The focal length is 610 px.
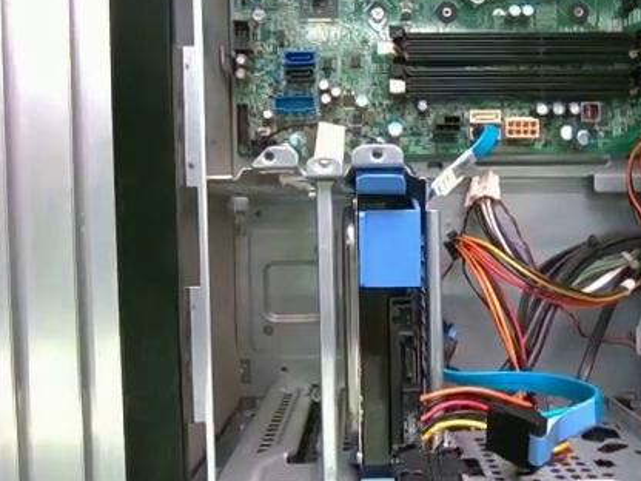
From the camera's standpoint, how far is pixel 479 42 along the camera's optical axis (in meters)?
0.338

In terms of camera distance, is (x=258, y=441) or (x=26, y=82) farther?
(x=26, y=82)

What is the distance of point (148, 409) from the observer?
0.652 feet

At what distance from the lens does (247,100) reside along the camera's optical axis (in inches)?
13.92

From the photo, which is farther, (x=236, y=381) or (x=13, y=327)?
(x=13, y=327)

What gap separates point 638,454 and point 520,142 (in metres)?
0.177

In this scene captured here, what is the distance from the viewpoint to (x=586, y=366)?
1.105 feet

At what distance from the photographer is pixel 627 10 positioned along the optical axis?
333 millimetres

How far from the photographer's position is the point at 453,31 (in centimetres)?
34.0

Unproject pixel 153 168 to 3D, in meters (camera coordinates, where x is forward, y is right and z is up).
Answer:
(0.197, -0.052, 0.022)

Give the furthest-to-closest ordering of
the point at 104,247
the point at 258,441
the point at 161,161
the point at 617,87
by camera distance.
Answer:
the point at 104,247, the point at 617,87, the point at 258,441, the point at 161,161

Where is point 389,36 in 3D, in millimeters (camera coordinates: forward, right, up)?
(329, 38, 111)

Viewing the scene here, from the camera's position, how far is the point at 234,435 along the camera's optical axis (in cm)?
30.2

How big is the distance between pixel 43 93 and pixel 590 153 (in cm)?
32.7

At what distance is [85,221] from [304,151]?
0.140 m

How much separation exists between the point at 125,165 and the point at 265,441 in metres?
0.142

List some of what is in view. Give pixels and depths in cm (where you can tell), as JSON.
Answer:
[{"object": "disk", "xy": [387, 359], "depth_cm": 21.4}, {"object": "blue flat cable", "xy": [578, 410]}]

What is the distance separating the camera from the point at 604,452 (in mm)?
288
